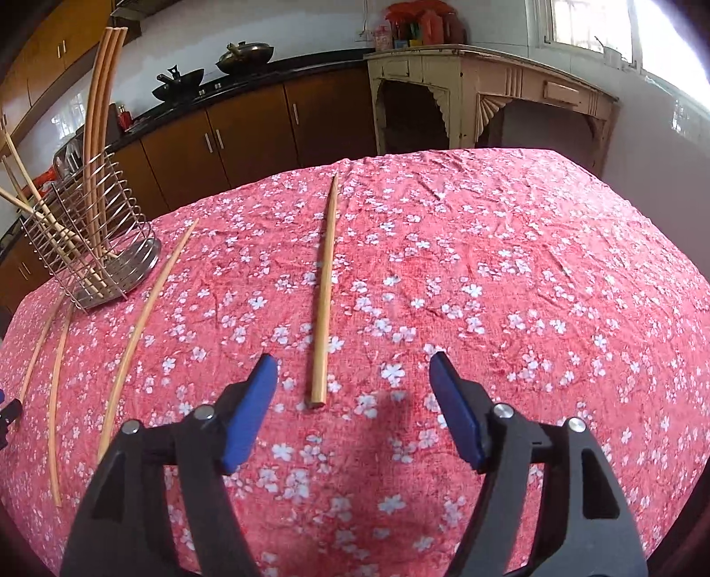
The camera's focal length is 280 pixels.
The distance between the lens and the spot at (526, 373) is 12.0 cm.
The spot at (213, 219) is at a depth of 26.2 cm.
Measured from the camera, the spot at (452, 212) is 22.9 cm away.
